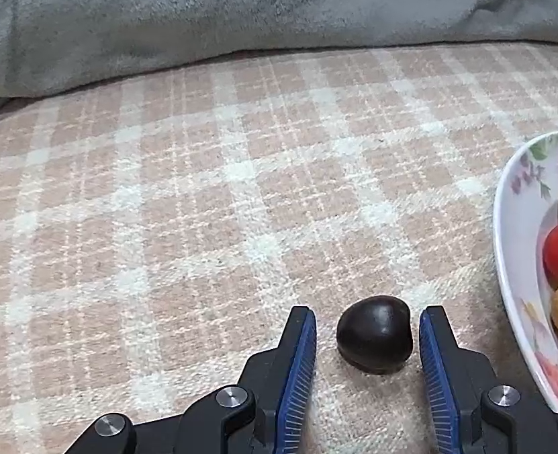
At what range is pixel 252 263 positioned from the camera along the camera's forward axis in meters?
0.147

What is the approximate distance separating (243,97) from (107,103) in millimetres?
72

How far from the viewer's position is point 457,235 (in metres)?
0.156

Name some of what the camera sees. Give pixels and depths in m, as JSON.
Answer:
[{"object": "flowered plate", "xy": [516, 194], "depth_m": 0.131}, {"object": "dark plum", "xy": [375, 334], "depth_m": 0.116}, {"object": "checked bed cover", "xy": [140, 202], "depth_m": 0.161}]

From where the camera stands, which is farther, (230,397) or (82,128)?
(82,128)

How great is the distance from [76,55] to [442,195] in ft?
0.641

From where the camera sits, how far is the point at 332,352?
12.8 cm

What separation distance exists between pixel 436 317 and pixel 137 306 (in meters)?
0.097

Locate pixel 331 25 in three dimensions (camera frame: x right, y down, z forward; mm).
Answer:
(26, -116, 219)

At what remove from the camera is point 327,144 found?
0.600ft

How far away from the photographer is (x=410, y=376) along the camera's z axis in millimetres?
123

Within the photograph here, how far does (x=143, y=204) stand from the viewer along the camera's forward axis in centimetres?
16.0

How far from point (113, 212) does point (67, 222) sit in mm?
21

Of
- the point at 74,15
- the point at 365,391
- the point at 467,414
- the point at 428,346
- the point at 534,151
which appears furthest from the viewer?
the point at 74,15

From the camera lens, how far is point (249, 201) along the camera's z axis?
16.3 centimetres

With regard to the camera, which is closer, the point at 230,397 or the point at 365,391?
the point at 230,397

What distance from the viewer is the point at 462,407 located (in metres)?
0.071

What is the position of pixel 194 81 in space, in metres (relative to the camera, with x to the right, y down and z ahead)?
(-0.047, -0.076, 0.208)
